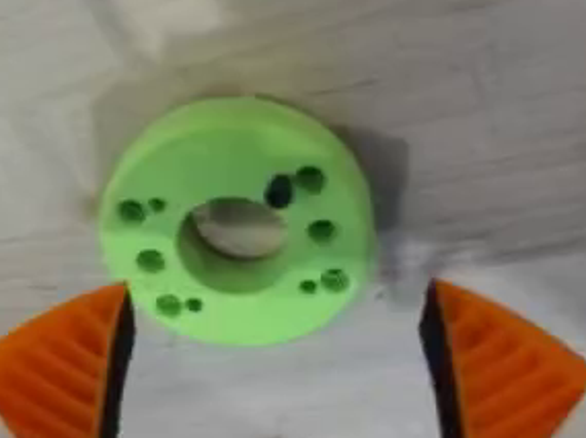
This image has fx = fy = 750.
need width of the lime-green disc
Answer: roughly 3.4 inches
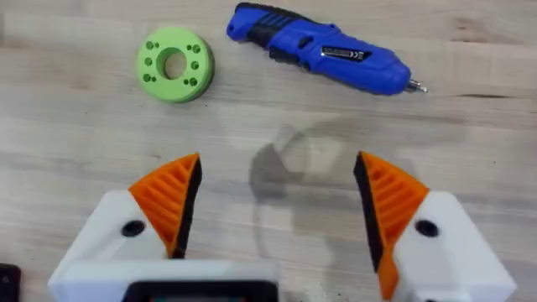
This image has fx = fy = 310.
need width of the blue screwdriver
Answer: roughly 2.0 inches
